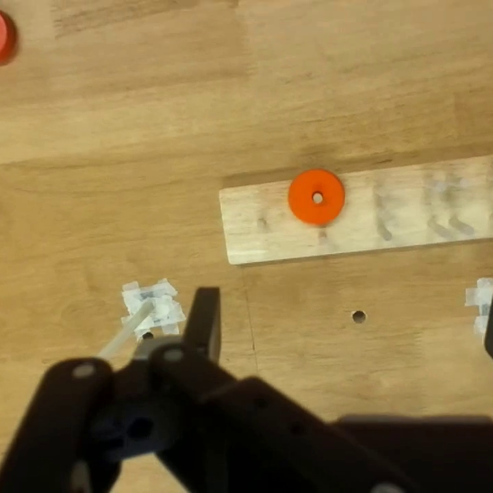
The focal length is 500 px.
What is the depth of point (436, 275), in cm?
35.5
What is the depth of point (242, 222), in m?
0.351
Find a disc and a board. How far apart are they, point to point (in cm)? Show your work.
Disc: at (329, 198), depth ≈ 33.4 cm
Board: at (244, 235), depth ≈ 35.2 cm
Difference across the image ≈ 6.2 cm
Depth difference = 35.2 - 33.4 = 1.8 cm
Straight-line distance = sqrt(difference across the image^2 + depth difference^2) = sqrt(6.2^2 + 1.8^2) = 6.5 cm
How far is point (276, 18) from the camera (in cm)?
33.5
